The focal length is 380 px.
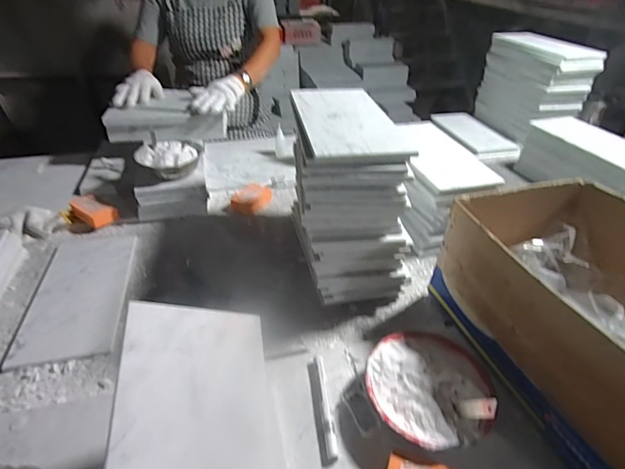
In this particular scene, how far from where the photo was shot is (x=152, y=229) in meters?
0.877

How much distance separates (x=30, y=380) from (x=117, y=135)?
2.218ft

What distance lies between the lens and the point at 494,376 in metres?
0.563

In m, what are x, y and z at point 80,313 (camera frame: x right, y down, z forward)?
(-0.400, 0.137, 0.659)

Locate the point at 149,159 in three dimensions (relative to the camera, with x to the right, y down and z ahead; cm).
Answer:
(-37.3, -17.1, 87.4)

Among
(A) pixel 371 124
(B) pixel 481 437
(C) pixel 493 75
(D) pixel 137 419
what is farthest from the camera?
(C) pixel 493 75

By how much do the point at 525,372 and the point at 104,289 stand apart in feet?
2.292

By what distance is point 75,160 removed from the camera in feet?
3.676

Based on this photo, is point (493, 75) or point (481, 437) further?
point (493, 75)

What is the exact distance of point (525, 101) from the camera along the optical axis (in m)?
1.248

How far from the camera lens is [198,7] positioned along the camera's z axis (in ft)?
4.094

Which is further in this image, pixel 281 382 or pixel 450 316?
pixel 450 316

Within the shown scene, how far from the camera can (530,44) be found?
1.214 meters

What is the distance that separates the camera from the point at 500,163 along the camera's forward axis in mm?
1205

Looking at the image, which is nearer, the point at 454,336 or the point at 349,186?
the point at 349,186

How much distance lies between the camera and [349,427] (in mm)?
502

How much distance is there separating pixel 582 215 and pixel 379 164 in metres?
0.411

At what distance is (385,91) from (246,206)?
71.54 inches

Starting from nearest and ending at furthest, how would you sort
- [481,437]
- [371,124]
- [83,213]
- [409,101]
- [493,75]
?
[481,437] → [371,124] → [83,213] → [493,75] → [409,101]

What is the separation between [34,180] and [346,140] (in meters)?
0.908

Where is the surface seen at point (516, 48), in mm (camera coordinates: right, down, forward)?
(673, -612, 1262)

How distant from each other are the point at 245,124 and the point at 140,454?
3.918 ft

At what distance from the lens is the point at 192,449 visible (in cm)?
34.9
